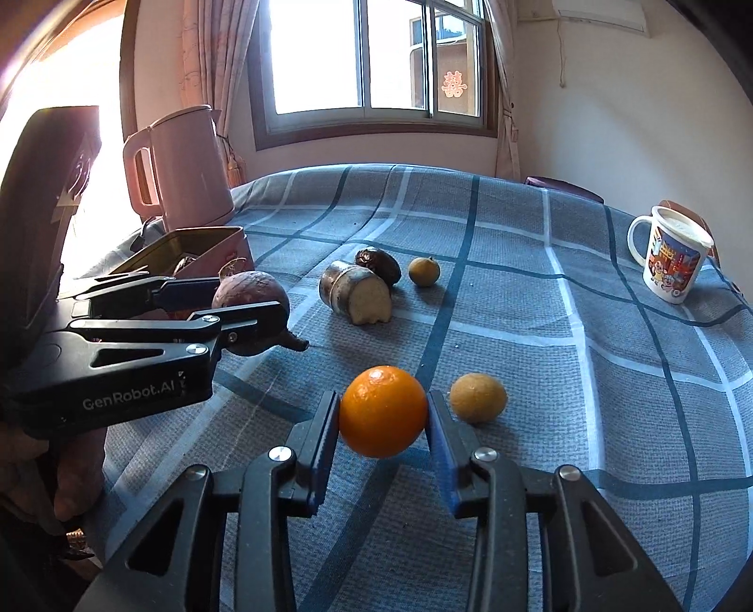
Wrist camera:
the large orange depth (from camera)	102 millimeters
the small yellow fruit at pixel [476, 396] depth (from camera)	128 millimeters
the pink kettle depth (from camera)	352 millimeters
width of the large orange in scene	33 millimeters
